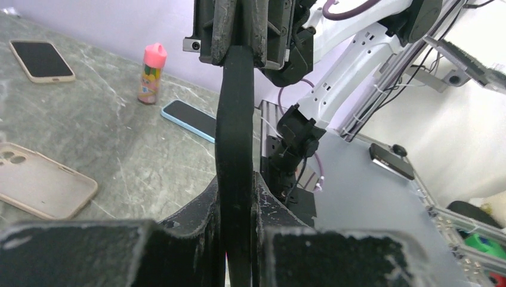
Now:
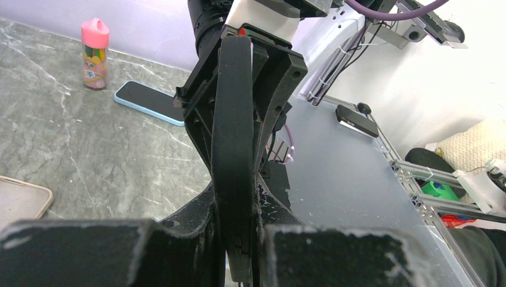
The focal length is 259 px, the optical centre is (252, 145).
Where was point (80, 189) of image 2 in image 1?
[121, 186]
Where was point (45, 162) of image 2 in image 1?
[96, 158]
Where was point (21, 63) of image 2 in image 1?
[91, 77]
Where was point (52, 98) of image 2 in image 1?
[110, 107]
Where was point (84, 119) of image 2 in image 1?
[133, 127]
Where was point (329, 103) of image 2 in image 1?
[362, 141]
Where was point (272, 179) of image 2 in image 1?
[300, 204]
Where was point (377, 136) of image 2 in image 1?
[413, 178]
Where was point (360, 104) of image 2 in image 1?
[395, 146]
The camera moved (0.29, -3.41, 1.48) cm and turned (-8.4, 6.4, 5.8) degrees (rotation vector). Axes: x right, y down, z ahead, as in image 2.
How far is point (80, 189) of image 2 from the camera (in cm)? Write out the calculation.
Same point in image 1: (121, 186)
Lens distortion: small
With the camera's turn undone = (121, 186) rotated by (8.4, -6.4, -5.8) degrees = (88, 164)
Disparity in y = 164 - 189 = -25 px
Pixels from centre = 164 - 145 = 19 px
Depth = (focal length * move down - pixels from centre * move ahead) / disparity = (259 * (-3.41) - 19 * 1.48) / (-25) = (-883.19 - 28.12) / (-25) = -911.31 / (-25) = 36.5 cm
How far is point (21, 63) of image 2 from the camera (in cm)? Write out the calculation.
Same point in image 1: (91, 77)
Lens distortion: small
With the camera's turn undone = (91, 77) rotated by (8.4, -6.4, -5.8) degrees = (29, 48)
Disparity in y = 48 - 63 = -15 px
Pixels from centre = 48 - 145 = -97 px
Depth = (focal length * move down - pixels from centre * move ahead) / disparity = (259 * (-3.41) - (-97) * 1.48) / (-15) = (-883.19 - (-143.56)) / (-15) = -739.63 / (-15) = 49.3 cm
